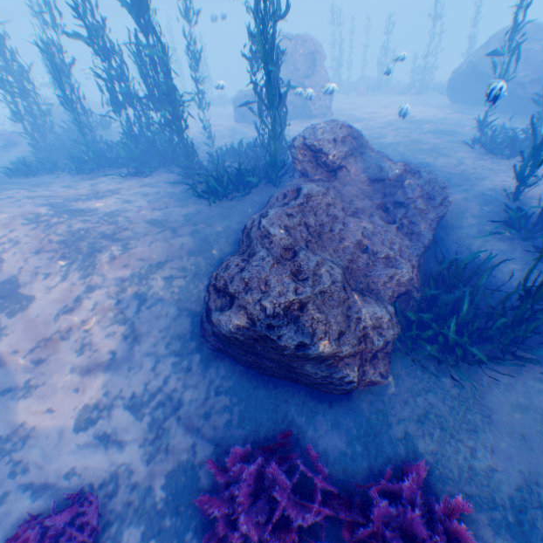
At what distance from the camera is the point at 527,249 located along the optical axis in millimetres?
6189

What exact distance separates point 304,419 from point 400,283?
3113mm

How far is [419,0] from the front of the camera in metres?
65.5

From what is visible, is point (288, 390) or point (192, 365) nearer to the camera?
point (288, 390)

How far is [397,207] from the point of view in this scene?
250 inches

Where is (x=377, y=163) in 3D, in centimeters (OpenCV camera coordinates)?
(264, -269, 692)

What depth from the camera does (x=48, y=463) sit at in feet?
14.8

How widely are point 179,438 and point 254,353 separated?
1897 millimetres

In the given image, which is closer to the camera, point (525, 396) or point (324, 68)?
point (525, 396)

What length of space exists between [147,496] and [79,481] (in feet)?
3.66

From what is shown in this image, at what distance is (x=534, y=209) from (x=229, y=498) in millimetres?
9035

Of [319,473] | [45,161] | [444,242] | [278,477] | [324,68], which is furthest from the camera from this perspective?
[324,68]

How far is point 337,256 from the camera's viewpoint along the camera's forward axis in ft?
17.5

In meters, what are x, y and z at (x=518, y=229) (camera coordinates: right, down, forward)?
(5.73, -0.98, 6.44)

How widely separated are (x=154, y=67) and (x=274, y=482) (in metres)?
11.8

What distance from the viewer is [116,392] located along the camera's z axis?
5.07 meters

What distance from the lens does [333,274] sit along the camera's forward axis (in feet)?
15.3

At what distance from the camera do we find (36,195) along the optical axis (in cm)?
873

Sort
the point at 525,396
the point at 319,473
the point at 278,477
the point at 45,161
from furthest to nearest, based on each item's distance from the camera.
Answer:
1. the point at 45,161
2. the point at 525,396
3. the point at 319,473
4. the point at 278,477

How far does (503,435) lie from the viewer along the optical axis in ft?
13.4

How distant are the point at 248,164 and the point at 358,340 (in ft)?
26.3

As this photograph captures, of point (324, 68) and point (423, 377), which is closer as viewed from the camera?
point (423, 377)

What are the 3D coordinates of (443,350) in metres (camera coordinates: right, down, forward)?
(3.10, 1.42, 5.05)
